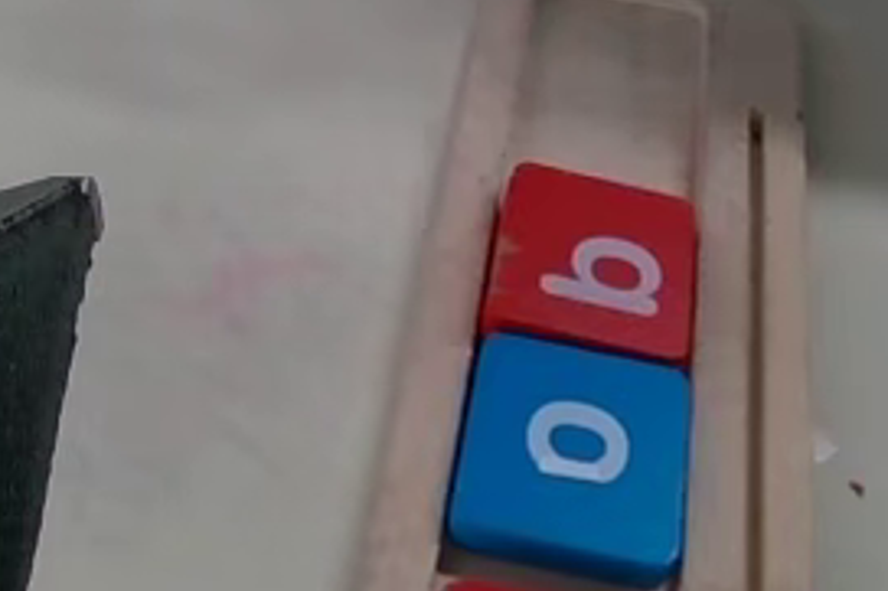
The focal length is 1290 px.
Q1. Width across the blue block at column 569, row 484, please. (in m) A rough figure will do. Answer in JSON.
A1. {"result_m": 0.03}

Q2. What distance separates the blue block at column 569, row 484 from the camera? (in m) A rough figure will do. Answer in JSON.
A2. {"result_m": 0.16}

